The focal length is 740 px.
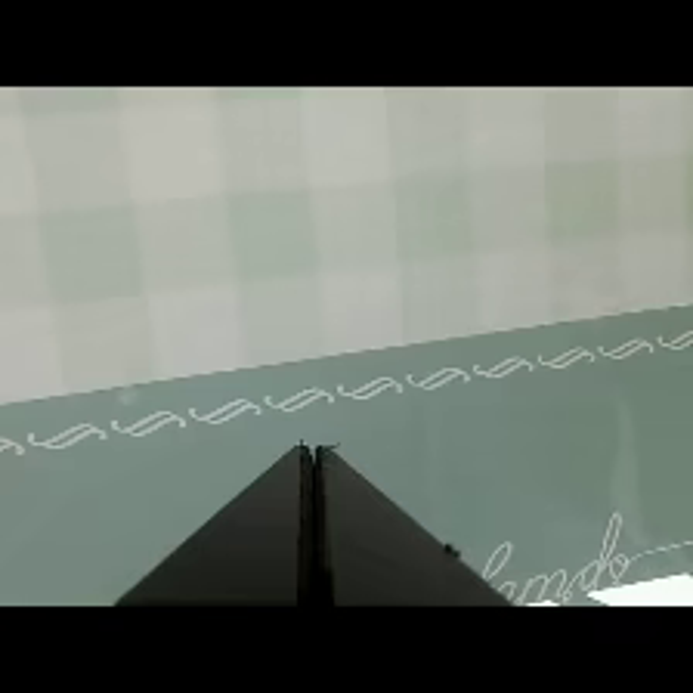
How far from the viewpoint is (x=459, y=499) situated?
36.8 cm

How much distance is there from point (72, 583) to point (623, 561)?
0.28 m

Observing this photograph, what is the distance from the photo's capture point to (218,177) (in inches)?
12.58

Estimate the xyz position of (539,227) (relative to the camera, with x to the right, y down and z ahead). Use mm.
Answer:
(105, -63, 359)

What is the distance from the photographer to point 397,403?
1.162 ft

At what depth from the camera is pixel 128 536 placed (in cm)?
33.3

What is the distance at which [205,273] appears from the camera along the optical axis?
0.33 m

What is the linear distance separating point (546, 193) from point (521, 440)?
0.12 meters

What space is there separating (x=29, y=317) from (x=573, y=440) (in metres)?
0.27

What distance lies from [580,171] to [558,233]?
0.103ft

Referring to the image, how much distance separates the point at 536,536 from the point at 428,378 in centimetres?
10.4

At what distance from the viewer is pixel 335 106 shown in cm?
32.6

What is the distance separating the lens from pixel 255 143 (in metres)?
0.32

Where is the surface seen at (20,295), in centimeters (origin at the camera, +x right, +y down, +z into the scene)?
(-12.6, -2.6, 30.9)

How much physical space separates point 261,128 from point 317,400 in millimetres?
124

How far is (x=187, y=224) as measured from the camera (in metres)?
0.32

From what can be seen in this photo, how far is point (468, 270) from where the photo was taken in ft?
1.16

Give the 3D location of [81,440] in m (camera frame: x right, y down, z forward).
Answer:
(-0.105, 0.036, 0.325)
